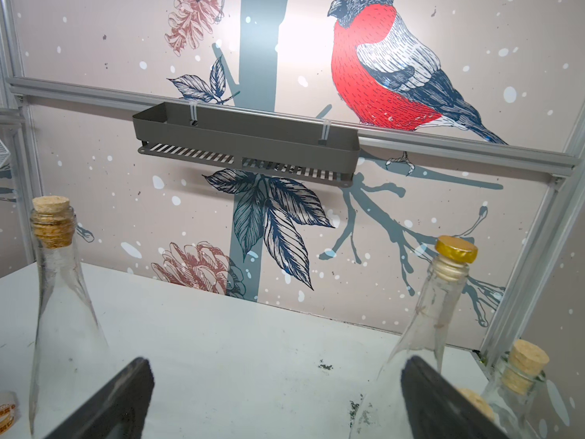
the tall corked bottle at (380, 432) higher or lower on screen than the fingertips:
lower
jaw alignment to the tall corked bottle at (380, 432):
4.0 in right; 8.1 in down
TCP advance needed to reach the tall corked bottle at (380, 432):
3.4 in
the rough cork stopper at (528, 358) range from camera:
8.1 in
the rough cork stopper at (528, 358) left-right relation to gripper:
right
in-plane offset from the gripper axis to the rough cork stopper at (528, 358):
7.7 in right; 3.7 in down
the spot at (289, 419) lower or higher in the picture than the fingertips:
lower
